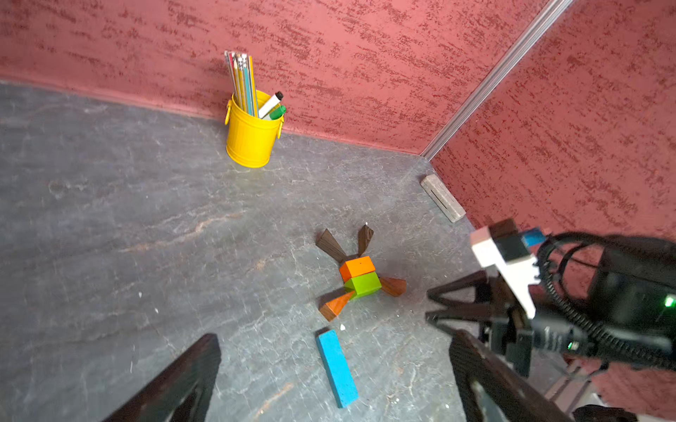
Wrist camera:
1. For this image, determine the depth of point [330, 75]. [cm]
58.3 cm
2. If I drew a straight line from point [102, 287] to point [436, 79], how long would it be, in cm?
85.2 cm
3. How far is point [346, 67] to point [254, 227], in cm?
42.4 cm
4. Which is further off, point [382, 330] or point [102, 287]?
Point [382, 330]
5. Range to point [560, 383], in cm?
55.5 cm
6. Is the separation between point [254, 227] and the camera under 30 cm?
No
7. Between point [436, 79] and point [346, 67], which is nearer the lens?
Point [346, 67]
